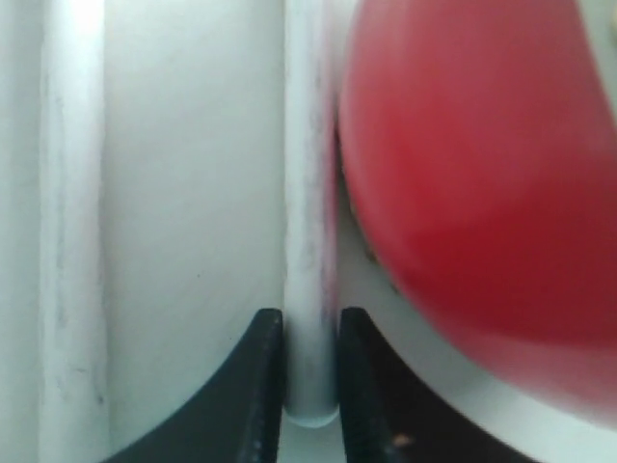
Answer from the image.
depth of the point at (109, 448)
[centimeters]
11.8 cm
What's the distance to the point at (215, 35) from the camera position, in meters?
0.139 m
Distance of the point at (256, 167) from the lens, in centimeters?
13.6 cm
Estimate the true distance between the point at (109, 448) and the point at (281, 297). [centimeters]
5.5 cm
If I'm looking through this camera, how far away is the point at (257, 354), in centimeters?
9.2 cm
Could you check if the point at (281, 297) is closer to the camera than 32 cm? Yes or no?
Yes
